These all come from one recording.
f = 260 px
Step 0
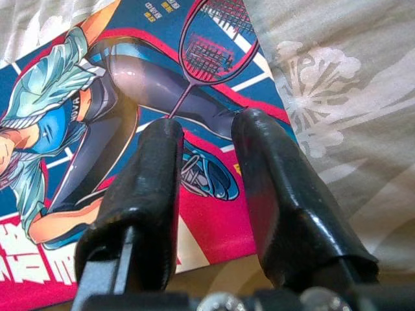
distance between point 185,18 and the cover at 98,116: 73mm
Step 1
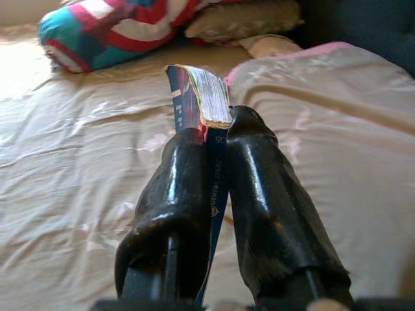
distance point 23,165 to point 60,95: 276mm
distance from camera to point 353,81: 555mm
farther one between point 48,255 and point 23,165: Point 23,165
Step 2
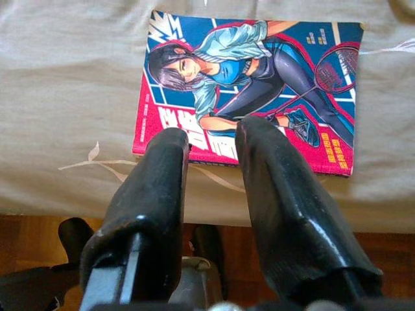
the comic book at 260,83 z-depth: 248mm
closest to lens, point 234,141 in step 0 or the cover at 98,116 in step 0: Point 234,141 in step 0
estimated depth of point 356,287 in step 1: 318mm
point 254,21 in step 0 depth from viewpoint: 131mm
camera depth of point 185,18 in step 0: 138mm
